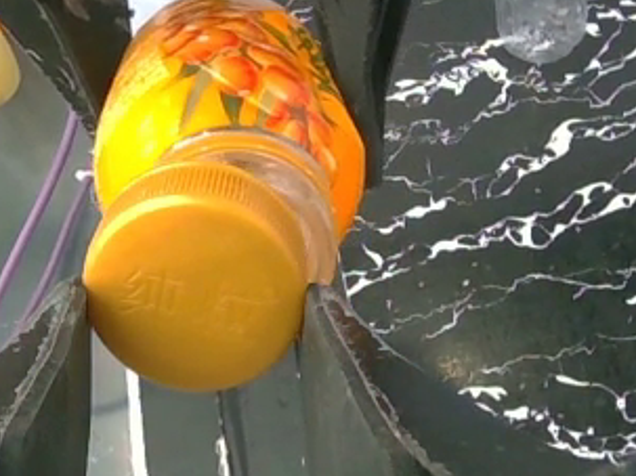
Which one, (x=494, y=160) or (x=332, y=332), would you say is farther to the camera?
(x=494, y=160)

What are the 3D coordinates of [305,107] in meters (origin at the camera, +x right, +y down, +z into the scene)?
(-0.003, -0.028, 0.174)

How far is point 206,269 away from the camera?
133mm

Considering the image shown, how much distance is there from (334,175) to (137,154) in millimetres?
44

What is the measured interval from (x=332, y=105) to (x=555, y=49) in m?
0.491

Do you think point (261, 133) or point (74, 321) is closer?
point (74, 321)

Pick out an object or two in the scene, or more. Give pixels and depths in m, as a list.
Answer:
- orange cap (194, 273): 0.133 m

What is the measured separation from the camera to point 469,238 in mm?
602

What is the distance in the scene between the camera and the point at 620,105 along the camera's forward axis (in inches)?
24.43

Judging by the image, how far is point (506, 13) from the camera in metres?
0.613

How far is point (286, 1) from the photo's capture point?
734 millimetres

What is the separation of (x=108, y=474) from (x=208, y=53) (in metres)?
0.473

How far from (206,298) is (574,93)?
0.552m

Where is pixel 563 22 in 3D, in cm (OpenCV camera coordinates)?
(17.7, -15.7, 61.2)

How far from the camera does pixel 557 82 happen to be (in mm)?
639

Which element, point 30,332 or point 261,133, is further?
point 261,133

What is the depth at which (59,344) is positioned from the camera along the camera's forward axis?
10.6 centimetres

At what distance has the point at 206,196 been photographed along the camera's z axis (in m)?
0.130
